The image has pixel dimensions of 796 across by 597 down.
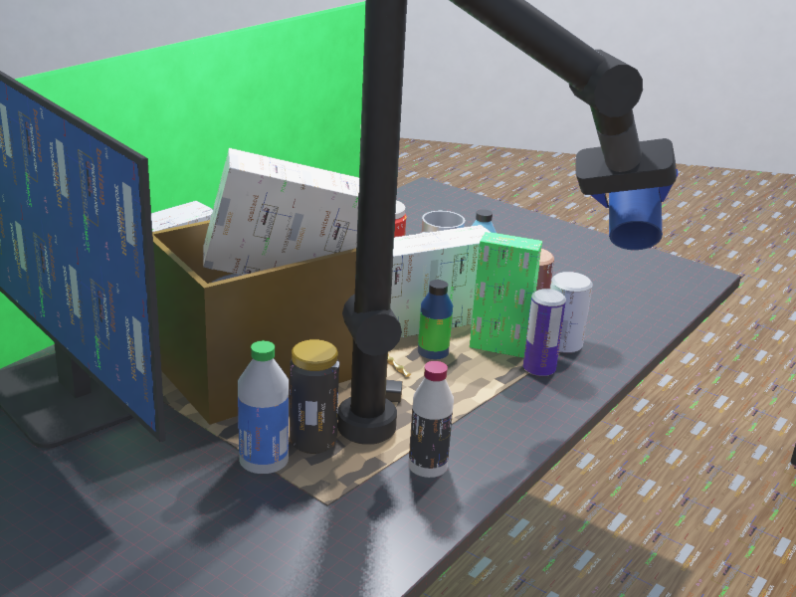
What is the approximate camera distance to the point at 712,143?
4368 mm

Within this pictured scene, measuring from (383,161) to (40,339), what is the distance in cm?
86.9

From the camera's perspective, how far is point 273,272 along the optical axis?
1.423 m

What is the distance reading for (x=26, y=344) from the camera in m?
1.807

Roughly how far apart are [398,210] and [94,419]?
2.422ft

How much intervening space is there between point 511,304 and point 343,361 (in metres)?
0.288

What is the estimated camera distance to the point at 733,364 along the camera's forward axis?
2.934 m

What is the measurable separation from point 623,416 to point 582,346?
1.016 metres

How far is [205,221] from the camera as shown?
5.117ft

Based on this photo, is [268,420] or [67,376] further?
[67,376]

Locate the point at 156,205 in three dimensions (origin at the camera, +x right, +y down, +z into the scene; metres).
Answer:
(-0.459, -0.177, 1.956)

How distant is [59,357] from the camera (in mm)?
1502

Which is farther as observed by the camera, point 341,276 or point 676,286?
point 676,286

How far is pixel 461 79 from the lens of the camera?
14.371 ft

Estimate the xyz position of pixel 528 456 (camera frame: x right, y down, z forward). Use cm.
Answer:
(18.4, 22.2, 144.7)

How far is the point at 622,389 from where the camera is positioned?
1.622 metres

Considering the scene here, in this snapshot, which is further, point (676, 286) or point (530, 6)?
point (676, 286)
